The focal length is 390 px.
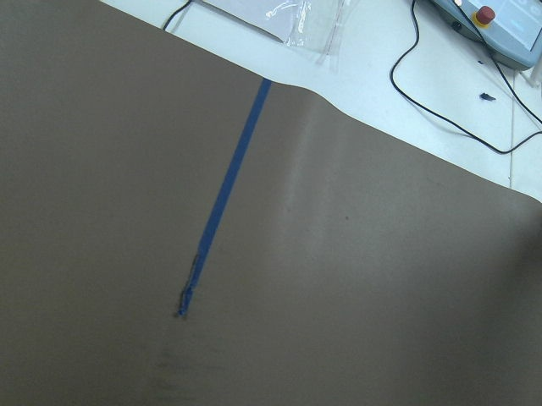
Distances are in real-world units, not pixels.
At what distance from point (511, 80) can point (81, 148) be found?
2.350ft

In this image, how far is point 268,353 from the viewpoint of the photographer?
0.325 meters

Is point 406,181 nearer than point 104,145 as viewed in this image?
No

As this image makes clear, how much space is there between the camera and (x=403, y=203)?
415 millimetres

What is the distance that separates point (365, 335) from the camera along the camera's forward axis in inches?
13.92

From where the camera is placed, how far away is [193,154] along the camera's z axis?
36.6 centimetres

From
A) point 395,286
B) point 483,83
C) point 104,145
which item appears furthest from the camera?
point 483,83

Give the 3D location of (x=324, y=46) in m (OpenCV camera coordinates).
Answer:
(0.081, -0.242, 0.599)

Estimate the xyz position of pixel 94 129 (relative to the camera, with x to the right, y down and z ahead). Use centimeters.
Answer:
(-15.6, -6.7, 34.7)

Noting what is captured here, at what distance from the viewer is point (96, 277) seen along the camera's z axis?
12.11 inches

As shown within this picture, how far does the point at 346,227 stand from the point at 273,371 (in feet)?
0.494

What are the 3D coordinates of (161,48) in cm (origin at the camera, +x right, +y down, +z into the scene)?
(-11.0, -15.7, 39.5)

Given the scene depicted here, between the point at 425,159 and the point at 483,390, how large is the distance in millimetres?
240

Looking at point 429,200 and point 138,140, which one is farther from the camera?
point 429,200

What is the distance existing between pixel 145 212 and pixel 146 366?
0.123 m

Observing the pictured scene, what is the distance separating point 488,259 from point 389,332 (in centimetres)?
15.0

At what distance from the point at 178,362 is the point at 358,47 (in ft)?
1.733

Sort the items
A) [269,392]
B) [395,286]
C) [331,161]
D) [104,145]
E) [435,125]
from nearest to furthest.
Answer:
[269,392]
[104,145]
[395,286]
[331,161]
[435,125]

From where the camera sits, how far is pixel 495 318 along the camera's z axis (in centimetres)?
39.9

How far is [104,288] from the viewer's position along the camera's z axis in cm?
30.6

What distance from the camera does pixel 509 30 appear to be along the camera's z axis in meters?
0.689

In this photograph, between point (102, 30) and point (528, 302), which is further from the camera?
point (528, 302)

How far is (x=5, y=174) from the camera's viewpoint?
1.030 ft
